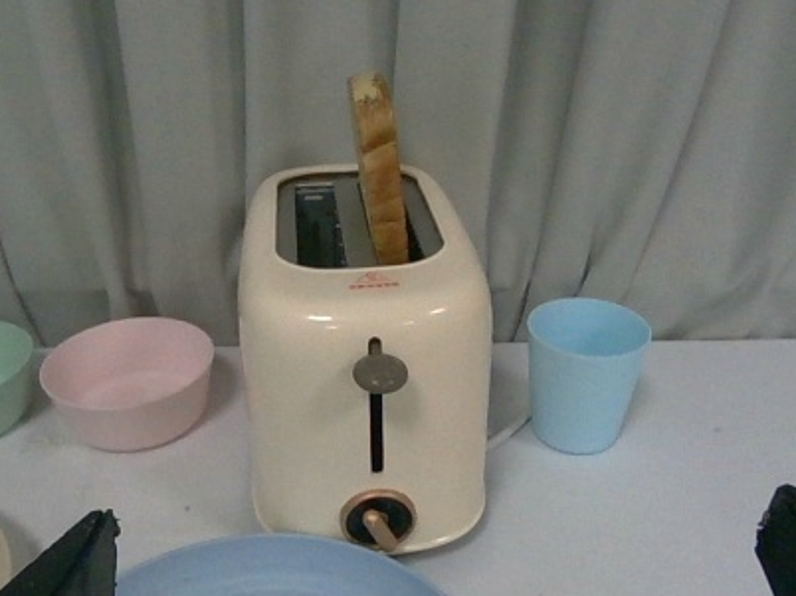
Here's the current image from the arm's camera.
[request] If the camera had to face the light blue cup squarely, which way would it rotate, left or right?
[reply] right
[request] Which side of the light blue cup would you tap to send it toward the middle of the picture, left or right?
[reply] right
